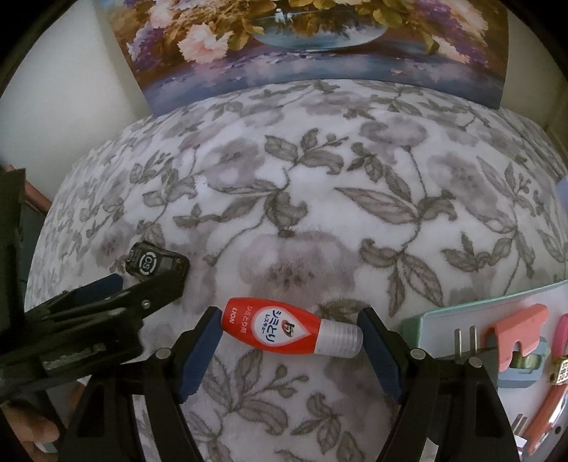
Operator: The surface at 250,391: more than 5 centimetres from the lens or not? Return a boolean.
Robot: true
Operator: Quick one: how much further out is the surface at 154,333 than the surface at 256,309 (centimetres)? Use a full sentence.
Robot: The surface at 154,333 is more remote from the camera than the surface at 256,309 by 3.2 centimetres.
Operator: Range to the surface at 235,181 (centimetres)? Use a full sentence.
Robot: The distance between the lens and the surface at 235,181 is 17.5 centimetres.
